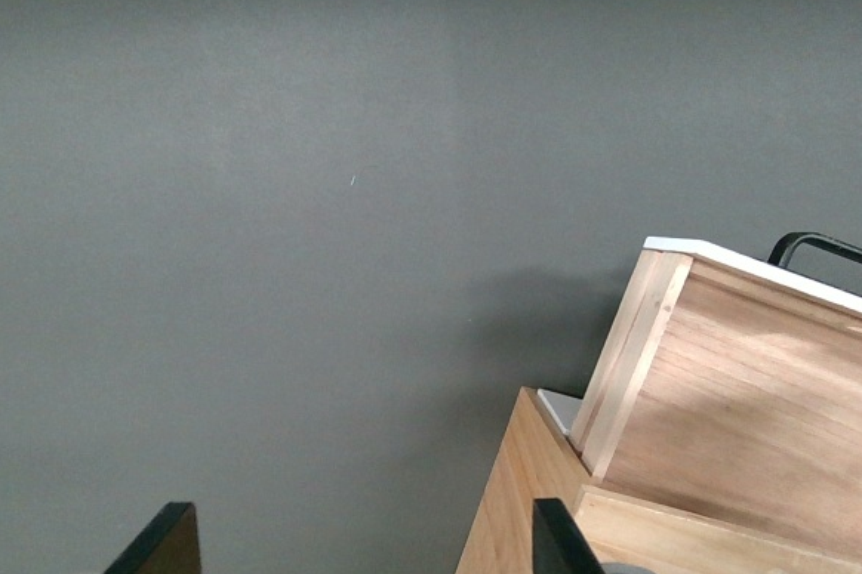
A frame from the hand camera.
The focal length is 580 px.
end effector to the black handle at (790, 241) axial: 0.227 metres
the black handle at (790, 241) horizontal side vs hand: right
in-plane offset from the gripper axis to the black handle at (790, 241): right 0.269 metres, up 0.096 metres
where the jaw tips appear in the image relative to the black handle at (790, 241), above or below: below
